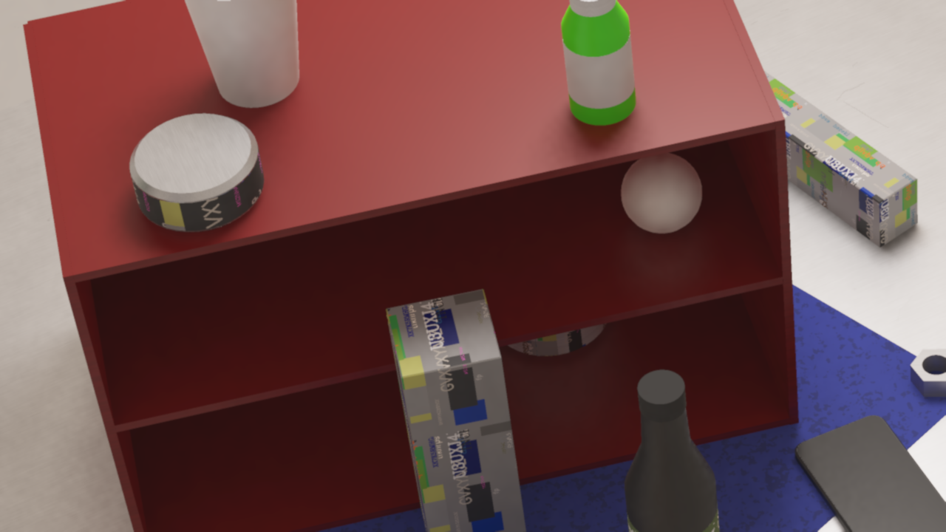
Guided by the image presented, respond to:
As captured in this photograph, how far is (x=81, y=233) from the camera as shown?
200.9 cm

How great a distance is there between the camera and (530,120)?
2.042m

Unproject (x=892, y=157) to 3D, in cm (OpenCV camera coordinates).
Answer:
(33.1, -8.6, 241.3)

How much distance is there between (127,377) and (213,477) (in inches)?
5.99

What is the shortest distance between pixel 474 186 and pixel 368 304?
17.6cm

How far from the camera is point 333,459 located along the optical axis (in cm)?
223.6

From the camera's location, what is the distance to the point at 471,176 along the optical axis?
2.009m

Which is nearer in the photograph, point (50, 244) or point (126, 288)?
point (126, 288)

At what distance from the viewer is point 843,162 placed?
2.344 meters

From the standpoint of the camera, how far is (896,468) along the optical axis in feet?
7.121

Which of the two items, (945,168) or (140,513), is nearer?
(140,513)

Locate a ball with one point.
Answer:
(661, 193)

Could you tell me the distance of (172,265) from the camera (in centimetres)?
219.0

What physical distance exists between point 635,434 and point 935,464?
21.6 cm

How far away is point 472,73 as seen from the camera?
2.083m

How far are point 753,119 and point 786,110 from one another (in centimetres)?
37.9

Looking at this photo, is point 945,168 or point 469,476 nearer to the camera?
point 469,476

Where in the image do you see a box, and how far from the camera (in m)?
[457, 414], 2.042 m

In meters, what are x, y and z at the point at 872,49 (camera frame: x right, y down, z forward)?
(0.327, -0.177, 2.507)
